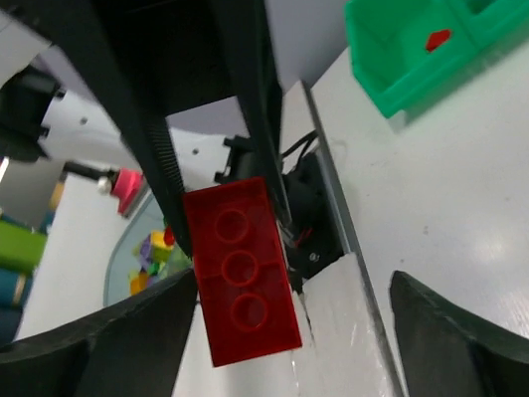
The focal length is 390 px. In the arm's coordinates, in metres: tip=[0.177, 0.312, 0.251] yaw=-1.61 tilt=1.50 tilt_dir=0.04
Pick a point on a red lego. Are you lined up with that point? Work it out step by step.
Red lego: at (240, 259)
Spot straight below the gripper: (292, 278)
Offset right in the picture ≈ 0.001 m
Offset up in the picture ≈ -0.001 m
Picture right, in the arm's axes = (cos(yaw), sin(yaw)) = (cos(-1.61), sin(-1.61)) = (-0.039, -0.999)
Picture up, in the arm's axes = (-sin(yaw), cos(yaw)) = (0.999, -0.039)
Move = offset right * picture right + offset up * picture up = 0.001 * (-0.039, -0.999) + (-0.001) * (0.999, -0.039) = (-0.001, -0.001) m
Goal = tip + move = (0.177, 0.312) + (-0.001, -0.001) = (0.176, 0.311) m
Length of the move = sqrt((-0.001)^2 + (-0.001)^2) = 0.001 m
Lined up (within 0.02 m)? 0.001 < 0.02, so yes
